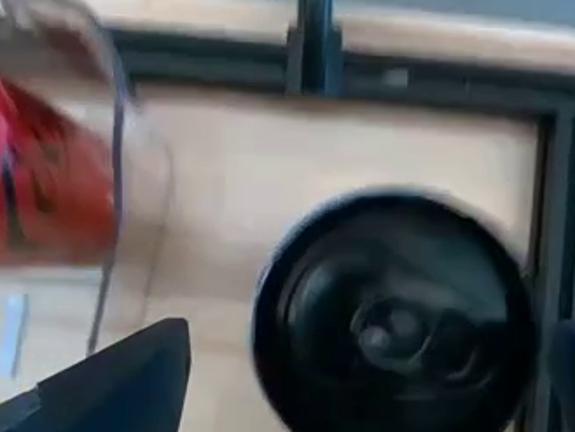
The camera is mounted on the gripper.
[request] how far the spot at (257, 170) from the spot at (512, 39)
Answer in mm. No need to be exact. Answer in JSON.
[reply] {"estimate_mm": 130}
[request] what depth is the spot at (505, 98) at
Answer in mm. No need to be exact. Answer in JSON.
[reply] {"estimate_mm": 245}
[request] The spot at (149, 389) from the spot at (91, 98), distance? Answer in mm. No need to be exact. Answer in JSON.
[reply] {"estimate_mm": 208}
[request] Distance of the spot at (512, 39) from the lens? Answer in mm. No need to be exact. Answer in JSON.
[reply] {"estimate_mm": 257}
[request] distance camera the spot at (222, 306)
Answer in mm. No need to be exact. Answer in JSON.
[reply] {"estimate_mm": 257}
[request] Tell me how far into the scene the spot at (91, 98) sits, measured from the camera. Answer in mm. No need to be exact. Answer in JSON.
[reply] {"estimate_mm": 266}
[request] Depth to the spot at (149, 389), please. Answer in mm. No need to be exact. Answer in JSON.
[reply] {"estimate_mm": 86}
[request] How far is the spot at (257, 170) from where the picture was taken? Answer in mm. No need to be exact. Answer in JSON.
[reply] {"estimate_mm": 261}
